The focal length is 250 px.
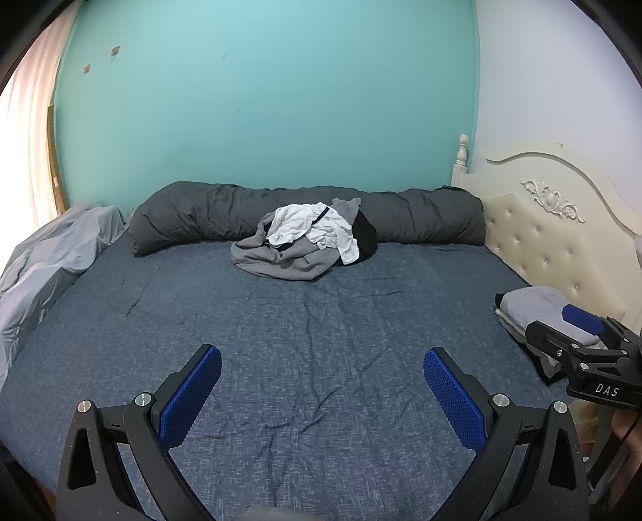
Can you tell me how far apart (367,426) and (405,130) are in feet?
4.024

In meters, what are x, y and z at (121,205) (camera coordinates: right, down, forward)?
(-1.157, -0.383, 1.041)

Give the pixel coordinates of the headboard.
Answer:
(542, 241)

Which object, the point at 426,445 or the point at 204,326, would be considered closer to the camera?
the point at 426,445

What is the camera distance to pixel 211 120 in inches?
35.95

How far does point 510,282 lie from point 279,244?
88.0 cm

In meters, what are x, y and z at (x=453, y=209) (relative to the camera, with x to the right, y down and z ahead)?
(0.576, -0.271, 0.943)

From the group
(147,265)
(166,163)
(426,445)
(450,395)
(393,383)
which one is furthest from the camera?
(166,163)

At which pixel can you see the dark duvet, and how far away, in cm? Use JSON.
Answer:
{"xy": [201, 213], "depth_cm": 83.7}

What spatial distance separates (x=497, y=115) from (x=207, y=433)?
1.561 meters

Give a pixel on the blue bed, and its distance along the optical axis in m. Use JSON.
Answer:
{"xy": [321, 321], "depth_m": 0.603}

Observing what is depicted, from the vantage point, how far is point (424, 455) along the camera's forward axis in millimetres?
310

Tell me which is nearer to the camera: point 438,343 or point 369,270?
point 438,343

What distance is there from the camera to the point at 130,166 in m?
0.939

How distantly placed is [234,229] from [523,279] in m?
1.184

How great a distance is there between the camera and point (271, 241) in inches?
30.67

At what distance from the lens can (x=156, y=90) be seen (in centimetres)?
75.1

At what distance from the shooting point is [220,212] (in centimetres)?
86.8

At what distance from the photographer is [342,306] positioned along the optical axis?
0.658 meters

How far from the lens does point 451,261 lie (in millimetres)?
886
